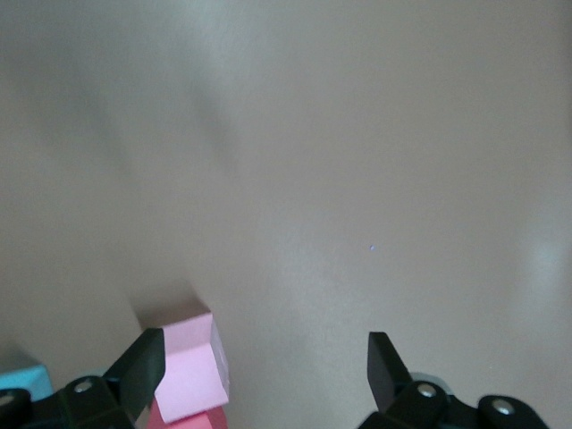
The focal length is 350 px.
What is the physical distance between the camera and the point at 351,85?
0.343 metres

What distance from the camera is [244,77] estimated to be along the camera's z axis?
0.325 meters

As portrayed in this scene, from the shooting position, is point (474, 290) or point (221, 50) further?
point (474, 290)

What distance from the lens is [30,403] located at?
0.100 metres

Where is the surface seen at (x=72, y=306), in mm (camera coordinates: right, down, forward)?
(-208, 85, 331)

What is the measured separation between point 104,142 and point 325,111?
0.210 metres

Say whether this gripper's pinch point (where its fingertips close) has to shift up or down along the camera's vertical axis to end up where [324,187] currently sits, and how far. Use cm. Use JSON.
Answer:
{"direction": "up", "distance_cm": 9.4}

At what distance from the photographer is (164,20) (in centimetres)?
30.5

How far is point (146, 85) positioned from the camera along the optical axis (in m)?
0.311

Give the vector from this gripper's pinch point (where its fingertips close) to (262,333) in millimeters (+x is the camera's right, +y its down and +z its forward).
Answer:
(-18, 61, 205)

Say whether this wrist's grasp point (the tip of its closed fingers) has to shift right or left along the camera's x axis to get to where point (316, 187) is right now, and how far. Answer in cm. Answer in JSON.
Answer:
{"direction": "right", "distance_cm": 3.9}

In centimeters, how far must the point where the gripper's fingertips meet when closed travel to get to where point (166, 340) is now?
18.9

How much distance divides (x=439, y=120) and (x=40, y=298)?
43.6 cm

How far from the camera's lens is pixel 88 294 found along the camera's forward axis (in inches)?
13.07

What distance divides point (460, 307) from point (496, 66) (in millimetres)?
271

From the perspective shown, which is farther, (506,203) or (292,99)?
(506,203)

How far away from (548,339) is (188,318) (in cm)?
44.5

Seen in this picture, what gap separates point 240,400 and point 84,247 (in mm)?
229

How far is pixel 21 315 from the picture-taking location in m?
0.325

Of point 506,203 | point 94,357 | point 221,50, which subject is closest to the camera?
point 221,50

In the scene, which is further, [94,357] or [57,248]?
[94,357]

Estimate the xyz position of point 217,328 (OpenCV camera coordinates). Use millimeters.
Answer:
(-74, 115, 360)

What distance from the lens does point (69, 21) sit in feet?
0.962

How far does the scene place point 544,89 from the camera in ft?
1.250

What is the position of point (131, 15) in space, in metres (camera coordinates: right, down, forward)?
(-0.137, -0.177, 0.300)

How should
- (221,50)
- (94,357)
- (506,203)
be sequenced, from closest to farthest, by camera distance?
1. (221,50)
2. (94,357)
3. (506,203)

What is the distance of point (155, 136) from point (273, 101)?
11.6cm
